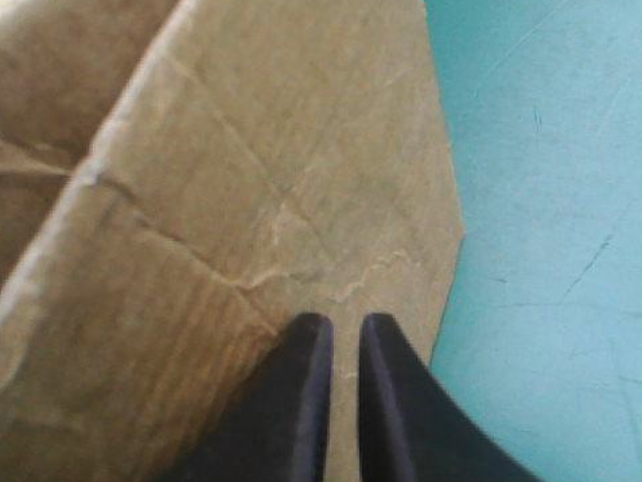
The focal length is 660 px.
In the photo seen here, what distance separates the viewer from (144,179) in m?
0.077

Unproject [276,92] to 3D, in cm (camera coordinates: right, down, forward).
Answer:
(-0.7, -2.2, 9.6)

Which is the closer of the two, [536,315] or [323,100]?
[323,100]

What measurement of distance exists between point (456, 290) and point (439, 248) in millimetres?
38

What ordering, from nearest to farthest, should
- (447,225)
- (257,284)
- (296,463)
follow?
1. (296,463)
2. (257,284)
3. (447,225)

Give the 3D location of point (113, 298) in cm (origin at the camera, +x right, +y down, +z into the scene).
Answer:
(-2.4, 0.7, 7.9)

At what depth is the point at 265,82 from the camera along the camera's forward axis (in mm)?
93

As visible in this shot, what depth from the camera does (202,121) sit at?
83 millimetres

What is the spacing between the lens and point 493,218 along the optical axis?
241mm

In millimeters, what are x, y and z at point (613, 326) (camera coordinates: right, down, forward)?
(96, 28, 220)

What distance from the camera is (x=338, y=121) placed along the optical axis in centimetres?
11.6

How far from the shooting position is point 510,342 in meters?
0.227

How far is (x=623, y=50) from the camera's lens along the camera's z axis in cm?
24.6

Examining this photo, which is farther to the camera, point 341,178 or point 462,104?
point 462,104

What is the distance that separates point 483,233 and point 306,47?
0.511 feet

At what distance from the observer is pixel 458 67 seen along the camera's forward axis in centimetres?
26.2

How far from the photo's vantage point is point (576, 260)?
0.752 ft

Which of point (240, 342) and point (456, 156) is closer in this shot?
point (240, 342)

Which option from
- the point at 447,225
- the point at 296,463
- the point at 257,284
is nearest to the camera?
the point at 296,463

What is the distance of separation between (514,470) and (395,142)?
8.2 cm

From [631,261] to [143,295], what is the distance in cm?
19.0

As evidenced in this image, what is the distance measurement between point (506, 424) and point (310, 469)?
6.22 inches

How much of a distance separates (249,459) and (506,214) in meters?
0.183
